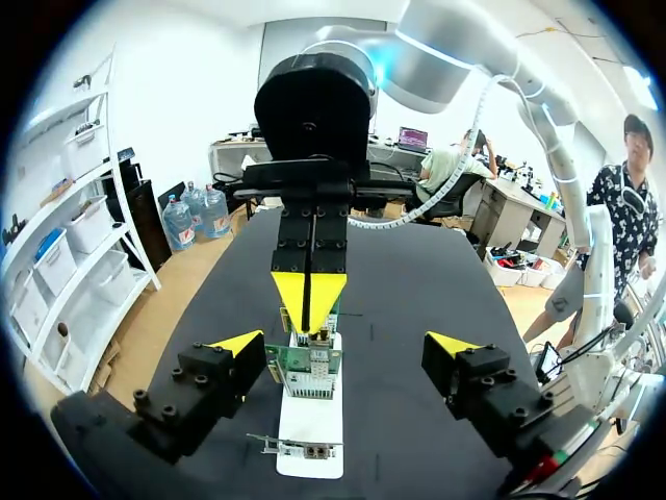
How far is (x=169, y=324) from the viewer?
101.6 centimetres

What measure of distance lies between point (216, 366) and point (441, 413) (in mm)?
316

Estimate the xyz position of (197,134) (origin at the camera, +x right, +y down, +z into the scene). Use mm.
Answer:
(-1675, -1371, 1814)

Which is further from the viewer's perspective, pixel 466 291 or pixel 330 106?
pixel 466 291

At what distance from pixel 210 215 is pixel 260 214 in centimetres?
139.3

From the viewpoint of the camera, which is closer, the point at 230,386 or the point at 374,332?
the point at 230,386

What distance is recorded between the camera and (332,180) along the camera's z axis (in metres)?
0.139

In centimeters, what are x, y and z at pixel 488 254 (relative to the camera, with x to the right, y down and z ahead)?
(126.1, 0.0, 160.5)

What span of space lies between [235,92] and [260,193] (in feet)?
10.747

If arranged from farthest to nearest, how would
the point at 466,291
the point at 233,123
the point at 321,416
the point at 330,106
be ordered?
the point at 233,123 → the point at 466,291 → the point at 321,416 → the point at 330,106

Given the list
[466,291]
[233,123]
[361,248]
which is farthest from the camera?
[233,123]

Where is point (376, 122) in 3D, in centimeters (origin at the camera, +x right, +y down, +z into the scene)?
(42.6, -172.0, 245.9)

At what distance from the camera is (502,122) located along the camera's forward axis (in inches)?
77.64

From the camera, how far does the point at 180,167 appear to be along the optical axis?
5.667 feet

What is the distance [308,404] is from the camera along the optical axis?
22.7 centimetres

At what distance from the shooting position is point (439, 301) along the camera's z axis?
0.414 m

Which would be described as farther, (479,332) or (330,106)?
(479,332)

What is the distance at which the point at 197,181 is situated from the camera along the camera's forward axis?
2082 mm

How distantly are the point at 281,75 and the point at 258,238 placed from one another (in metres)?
0.492

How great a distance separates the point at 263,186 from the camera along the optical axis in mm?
146

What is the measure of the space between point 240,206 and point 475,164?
8.073 feet

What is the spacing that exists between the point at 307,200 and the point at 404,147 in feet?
8.321

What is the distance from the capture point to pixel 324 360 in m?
0.171
